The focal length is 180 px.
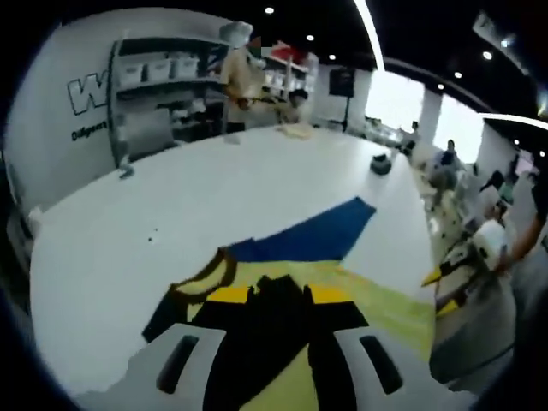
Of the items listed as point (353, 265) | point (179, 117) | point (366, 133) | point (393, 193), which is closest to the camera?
point (353, 265)

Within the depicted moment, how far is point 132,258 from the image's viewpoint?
10.96 inches

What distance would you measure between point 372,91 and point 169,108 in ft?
14.854

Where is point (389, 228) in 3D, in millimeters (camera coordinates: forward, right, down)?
(451, 320, 66)

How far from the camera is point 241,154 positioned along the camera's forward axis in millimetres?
818

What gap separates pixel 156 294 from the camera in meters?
0.232

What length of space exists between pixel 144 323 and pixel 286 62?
3811 millimetres

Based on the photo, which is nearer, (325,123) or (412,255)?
(412,255)

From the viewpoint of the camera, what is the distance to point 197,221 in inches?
15.92

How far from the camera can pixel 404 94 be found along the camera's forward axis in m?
3.054

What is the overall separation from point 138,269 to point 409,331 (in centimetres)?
52.2

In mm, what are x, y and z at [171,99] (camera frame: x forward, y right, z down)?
(1955, -1525, -1513)

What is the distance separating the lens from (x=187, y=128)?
1855mm

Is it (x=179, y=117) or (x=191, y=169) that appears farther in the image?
(x=179, y=117)

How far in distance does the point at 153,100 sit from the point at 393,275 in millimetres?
2874

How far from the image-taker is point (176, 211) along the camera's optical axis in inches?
16.67

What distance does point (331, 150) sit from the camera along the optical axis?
1049mm

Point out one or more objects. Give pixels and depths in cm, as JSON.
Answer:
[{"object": "dark sleeve", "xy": [274, 295], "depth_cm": 26.7}, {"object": "blue sleeve", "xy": [317, 235], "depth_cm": 40.6}, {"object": "brown collar", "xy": [210, 276], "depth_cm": 28.4}]
